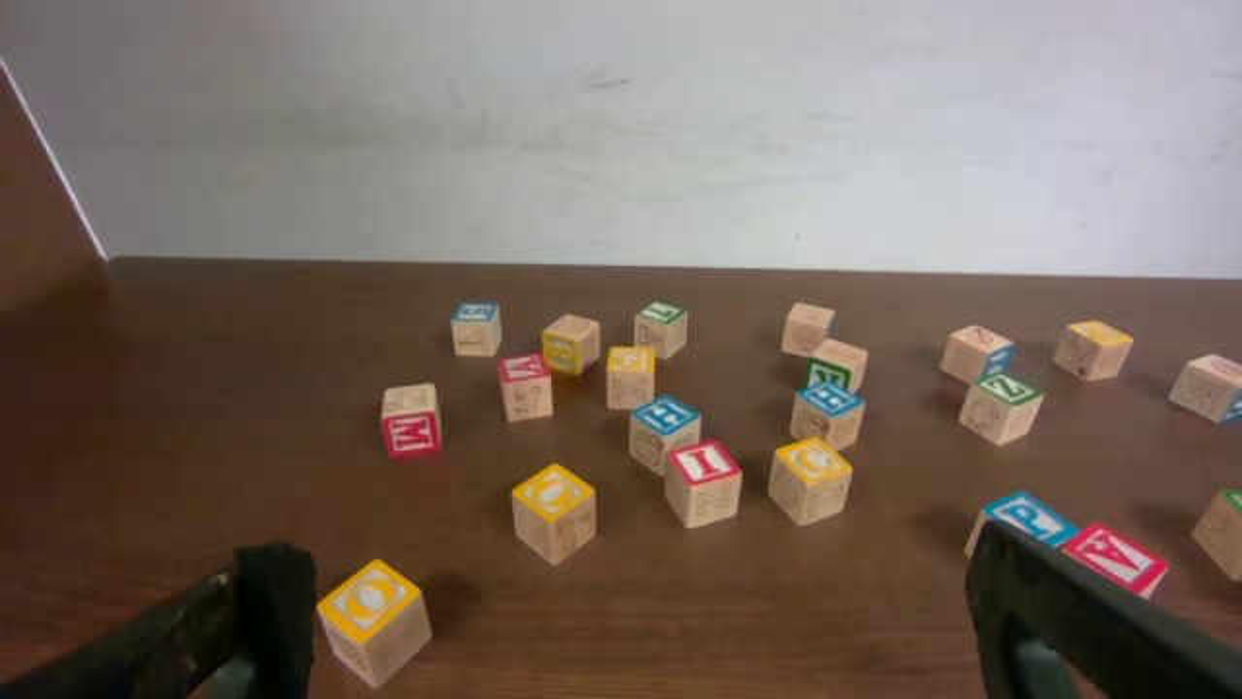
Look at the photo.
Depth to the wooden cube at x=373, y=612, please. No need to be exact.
Roughly 25 centimetres.

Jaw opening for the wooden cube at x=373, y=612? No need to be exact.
Roughly 4 centimetres.

